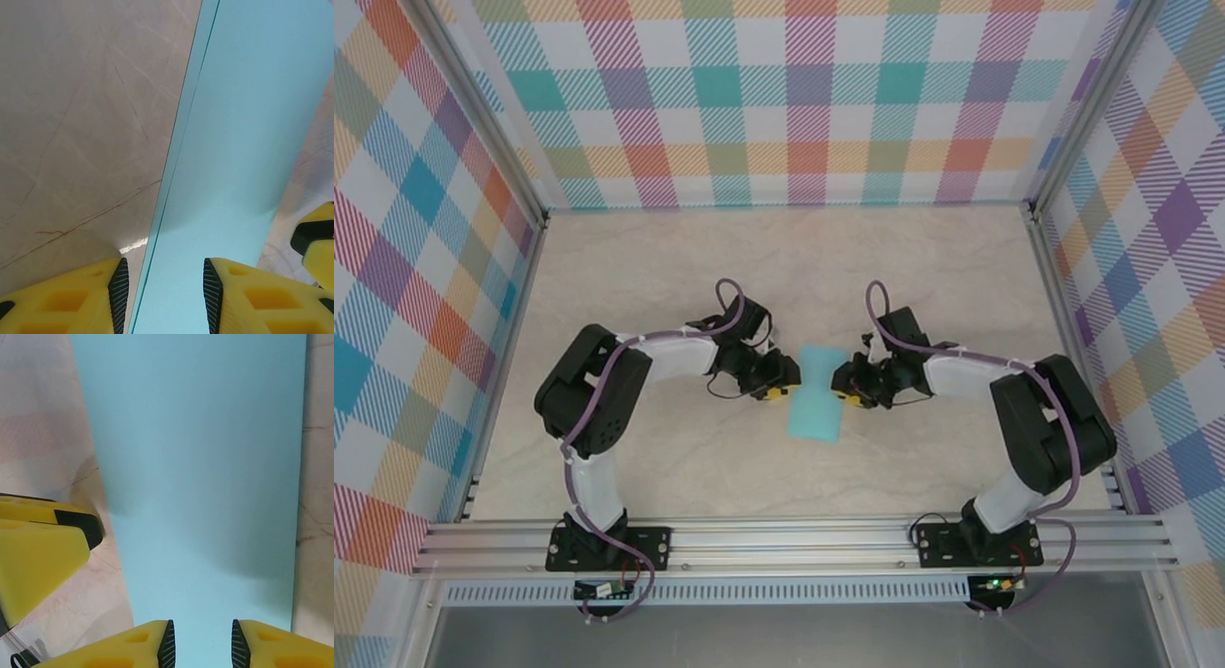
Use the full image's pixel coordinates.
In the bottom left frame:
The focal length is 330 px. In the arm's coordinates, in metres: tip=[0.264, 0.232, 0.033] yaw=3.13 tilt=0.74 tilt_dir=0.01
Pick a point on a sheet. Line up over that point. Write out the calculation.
Sheet: pixel (200, 661)
Going straight down, the gripper lands at: (252, 592)
Error right in the image ≈ -0.025 m
Error up in the image ≈ -0.055 m
Image right, in the arm's axes = (cos(yaw), sin(yaw)) = (cos(3.13), sin(3.13)) = (-1.000, 0.012)
Image up, in the arm's axes = (-sin(yaw), cos(yaw)) = (-0.012, -1.000)
Move = error right · image right + error up · image up = -0.025 · (-1.000, 0.012) + (-0.055) · (-0.012, -1.000) = (0.026, 0.055) m
Goal = tip + move = (0.264, 0.232) + (0.026, 0.055) = (0.290, 0.287) m
Distance to move = √(0.026² + 0.055²) = 0.061 m
Lined up to begin with (within 0.02 m)? 0.061 ≥ 0.02, so no
